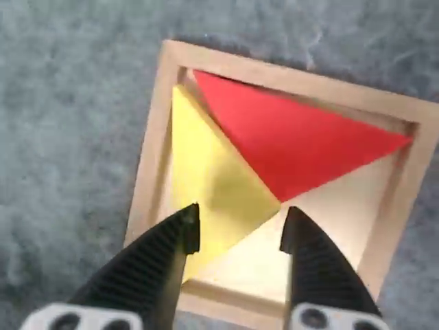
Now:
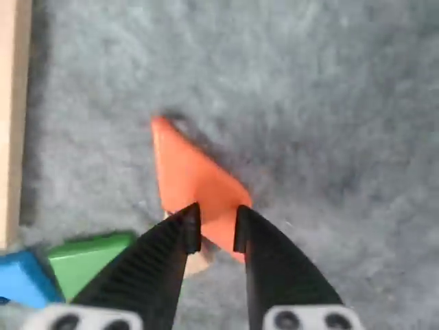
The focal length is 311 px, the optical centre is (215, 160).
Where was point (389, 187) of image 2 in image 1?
out of view
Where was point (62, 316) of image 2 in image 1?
on the gripper
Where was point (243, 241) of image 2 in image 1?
on the gripper
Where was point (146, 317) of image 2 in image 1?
on the gripper
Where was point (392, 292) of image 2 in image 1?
out of view
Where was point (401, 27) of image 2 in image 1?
out of view
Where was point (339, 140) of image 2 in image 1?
out of view
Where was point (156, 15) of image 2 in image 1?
out of view
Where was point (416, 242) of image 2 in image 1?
out of view
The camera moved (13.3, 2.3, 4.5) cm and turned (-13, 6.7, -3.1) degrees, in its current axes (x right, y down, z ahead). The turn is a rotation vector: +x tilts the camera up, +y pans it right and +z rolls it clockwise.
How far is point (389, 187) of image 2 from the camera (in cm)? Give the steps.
In image 1: out of view, so can't triangulate
Estimated depth ≈ 12.7 cm
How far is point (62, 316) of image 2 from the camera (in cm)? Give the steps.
In image 1: it moves with the camera, so can't triangulate
Estimated depth ≈ 7.1 cm
